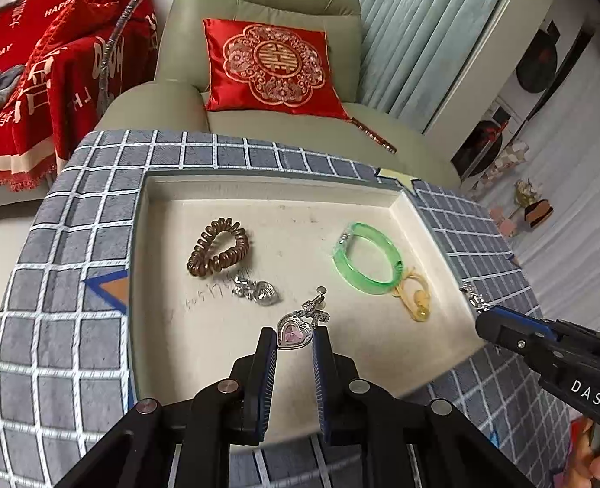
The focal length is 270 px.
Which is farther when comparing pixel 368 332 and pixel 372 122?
pixel 372 122

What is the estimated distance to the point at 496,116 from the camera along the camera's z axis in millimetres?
1211

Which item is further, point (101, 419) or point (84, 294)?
point (84, 294)

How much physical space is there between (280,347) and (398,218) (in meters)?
0.255

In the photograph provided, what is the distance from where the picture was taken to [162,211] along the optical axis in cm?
21.3

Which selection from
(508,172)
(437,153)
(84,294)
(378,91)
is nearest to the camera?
(84,294)

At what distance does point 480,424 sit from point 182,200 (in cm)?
37.2

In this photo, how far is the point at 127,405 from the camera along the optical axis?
0.117 meters

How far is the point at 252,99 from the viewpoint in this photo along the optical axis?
611 mm

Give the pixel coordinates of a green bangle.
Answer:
(368, 258)

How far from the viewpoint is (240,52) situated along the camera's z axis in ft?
1.936

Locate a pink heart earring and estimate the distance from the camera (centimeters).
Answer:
[295, 332], 13.0 centimeters

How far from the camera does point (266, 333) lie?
112 millimetres

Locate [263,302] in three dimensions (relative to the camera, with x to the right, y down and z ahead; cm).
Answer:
(-2.6, 4.2, 19.1)

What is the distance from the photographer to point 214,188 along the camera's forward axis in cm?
23.2

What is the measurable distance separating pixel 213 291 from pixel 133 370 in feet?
0.280

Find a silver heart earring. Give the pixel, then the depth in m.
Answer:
(260, 293), 0.193 m

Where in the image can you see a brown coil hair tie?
[219,248]

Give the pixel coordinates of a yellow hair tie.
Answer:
[416,300]

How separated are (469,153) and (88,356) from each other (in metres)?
1.745

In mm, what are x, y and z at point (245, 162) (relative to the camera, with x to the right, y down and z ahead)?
(-64, -98, 305)

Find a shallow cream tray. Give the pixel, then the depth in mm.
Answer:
(154, 248), 188 mm

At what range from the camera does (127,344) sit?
5.55 inches
